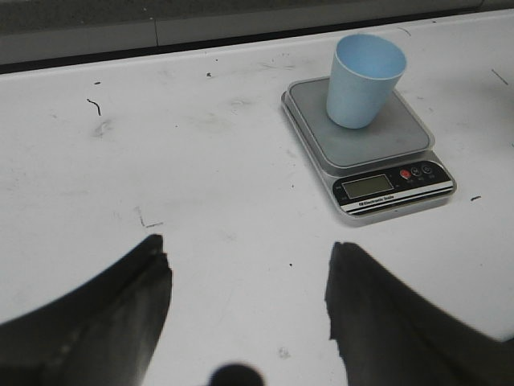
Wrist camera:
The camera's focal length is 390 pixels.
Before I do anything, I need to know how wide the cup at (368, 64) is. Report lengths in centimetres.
6.4 centimetres

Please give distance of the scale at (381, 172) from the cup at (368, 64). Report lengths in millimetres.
123 millimetres

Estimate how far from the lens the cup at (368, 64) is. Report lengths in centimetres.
44.7 centimetres

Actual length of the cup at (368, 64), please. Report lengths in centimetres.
10.1 centimetres

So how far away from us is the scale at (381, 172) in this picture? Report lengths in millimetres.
442 millimetres

